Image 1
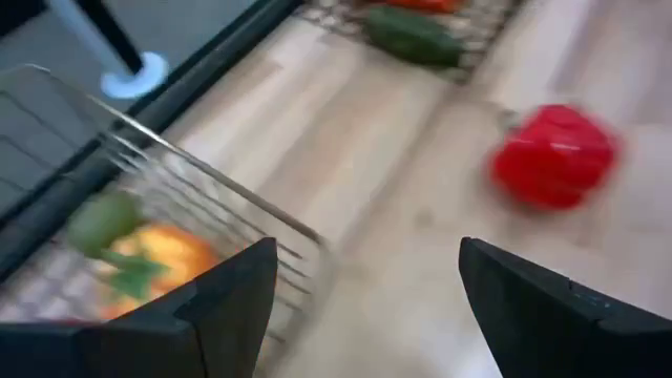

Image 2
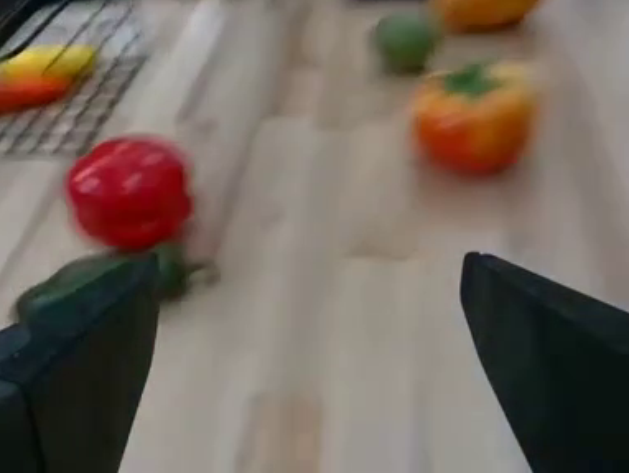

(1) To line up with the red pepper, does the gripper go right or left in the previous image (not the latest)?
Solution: Right
